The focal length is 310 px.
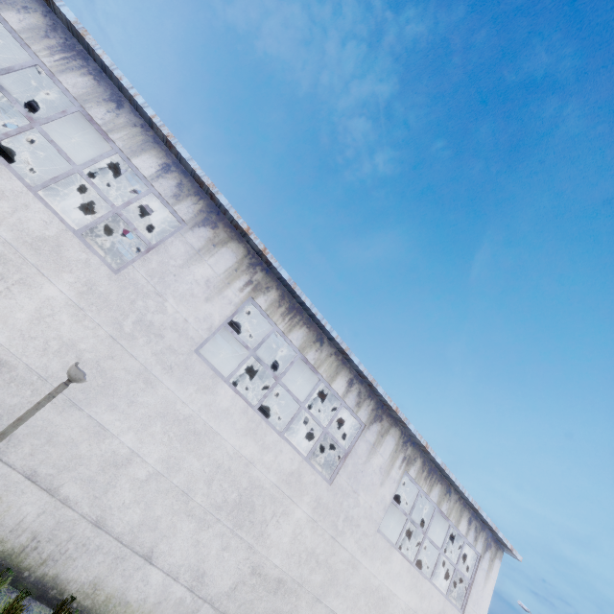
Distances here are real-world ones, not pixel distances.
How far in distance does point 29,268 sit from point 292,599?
391 inches

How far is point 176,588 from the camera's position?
21.7ft

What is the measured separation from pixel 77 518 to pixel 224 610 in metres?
4.02

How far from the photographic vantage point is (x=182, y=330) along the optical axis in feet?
24.3

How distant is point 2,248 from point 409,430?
11738 mm

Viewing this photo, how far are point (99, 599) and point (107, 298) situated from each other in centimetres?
589

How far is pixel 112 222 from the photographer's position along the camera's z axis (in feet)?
55.5

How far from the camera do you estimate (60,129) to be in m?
12.5

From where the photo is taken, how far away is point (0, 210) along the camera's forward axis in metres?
5.96

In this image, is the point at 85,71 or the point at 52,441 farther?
the point at 85,71

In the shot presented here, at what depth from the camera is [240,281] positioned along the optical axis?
835 cm

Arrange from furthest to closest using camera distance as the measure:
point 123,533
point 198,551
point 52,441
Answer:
point 198,551, point 123,533, point 52,441

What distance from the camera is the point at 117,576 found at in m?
6.14

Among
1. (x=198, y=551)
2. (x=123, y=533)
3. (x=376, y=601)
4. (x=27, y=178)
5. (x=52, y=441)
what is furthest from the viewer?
(x=27, y=178)

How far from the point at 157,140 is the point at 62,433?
6.94 m

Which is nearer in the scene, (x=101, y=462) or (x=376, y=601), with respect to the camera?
(x=101, y=462)

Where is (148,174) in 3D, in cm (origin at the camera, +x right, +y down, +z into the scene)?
(-387, -324, 748)

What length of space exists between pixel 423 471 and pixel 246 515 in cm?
668

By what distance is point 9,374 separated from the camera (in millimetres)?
5715

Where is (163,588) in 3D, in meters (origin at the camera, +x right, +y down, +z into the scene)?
(-3.04, 5.97, 6.51)

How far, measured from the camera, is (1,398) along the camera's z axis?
5617 millimetres

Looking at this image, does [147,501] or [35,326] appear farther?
[147,501]

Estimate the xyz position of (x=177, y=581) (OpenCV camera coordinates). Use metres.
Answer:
(-2.82, 5.96, 6.65)
